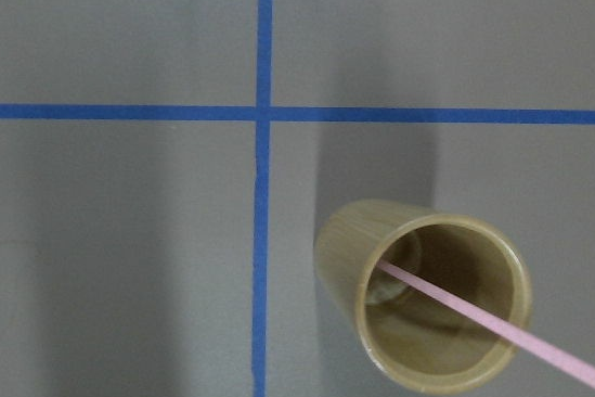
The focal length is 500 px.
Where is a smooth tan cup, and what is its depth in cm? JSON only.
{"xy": [435, 351], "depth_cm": 25.5}
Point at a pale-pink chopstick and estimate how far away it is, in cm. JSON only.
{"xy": [553, 355], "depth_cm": 20.7}
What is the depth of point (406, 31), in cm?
34.5
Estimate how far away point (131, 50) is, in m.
0.34
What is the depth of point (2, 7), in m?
0.34
